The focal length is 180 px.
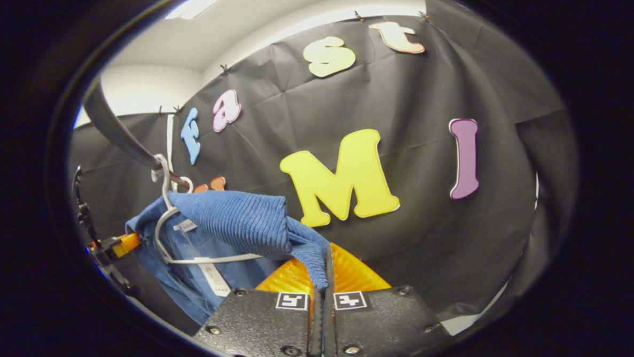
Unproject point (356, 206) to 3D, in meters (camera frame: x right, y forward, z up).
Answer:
(0.126, 0.532, -0.102)

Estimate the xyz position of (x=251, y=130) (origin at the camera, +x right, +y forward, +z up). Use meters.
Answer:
(-0.275, 0.653, 0.226)

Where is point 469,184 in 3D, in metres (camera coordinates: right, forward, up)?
(0.528, 0.417, -0.022)

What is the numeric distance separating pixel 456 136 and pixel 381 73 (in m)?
0.363

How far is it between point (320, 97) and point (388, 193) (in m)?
0.447

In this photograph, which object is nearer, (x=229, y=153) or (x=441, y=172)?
(x=441, y=172)

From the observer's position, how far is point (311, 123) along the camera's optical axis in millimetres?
573

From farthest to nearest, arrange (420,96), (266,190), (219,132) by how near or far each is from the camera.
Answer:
1. (219,132)
2. (266,190)
3. (420,96)

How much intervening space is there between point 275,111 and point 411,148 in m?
0.518

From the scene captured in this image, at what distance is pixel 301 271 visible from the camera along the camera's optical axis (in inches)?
4.10

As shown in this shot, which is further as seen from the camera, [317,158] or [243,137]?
[243,137]

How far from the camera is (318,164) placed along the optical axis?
0.551 m

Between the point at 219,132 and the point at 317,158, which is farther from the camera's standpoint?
the point at 219,132

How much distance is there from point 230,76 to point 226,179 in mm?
645

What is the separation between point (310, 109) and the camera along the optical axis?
0.574 m

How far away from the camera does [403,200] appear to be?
1.614 feet

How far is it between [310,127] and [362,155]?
21.4cm

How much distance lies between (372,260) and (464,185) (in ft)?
1.501

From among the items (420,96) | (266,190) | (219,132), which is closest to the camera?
(420,96)

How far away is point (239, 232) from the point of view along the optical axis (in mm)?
121

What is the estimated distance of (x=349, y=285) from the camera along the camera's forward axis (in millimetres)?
84

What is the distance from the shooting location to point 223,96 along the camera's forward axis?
28.06 inches

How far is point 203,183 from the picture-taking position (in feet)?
2.530
